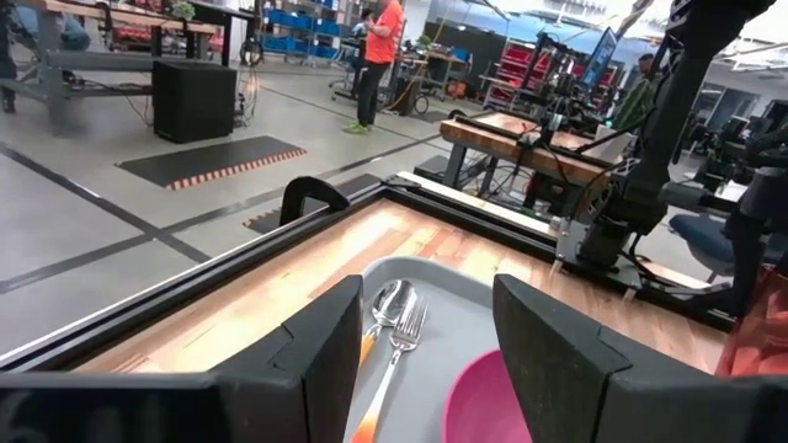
**Question:** If you crop this photo a little at a time from the top edge, which of the handle at (373,414) or the spoon at (389,300) gets cut off first?
**Answer:** The spoon.

**Question:** Trimming the image upward from its lower edge, which of the spoon at (389,300) or the handle at (373,414) is the last to be trimmed off?
**Answer:** The spoon.

